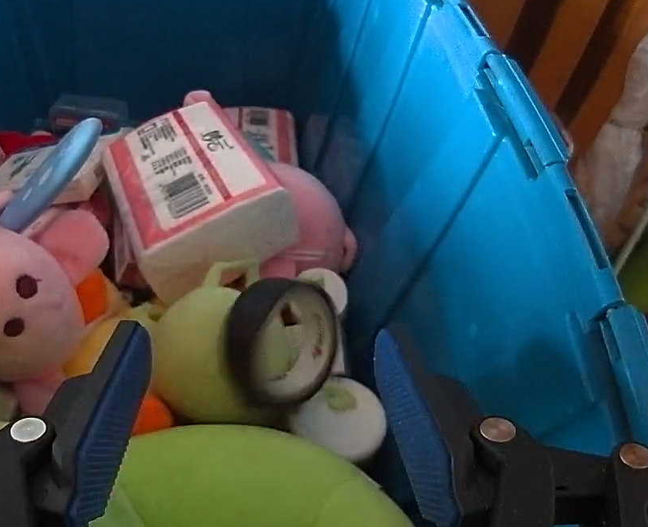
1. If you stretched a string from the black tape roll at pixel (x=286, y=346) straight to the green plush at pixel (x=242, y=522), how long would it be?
10.4 centimeters.
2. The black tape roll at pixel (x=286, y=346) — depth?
22.7 centimeters.
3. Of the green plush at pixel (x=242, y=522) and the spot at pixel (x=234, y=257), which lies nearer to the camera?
The green plush at pixel (x=242, y=522).
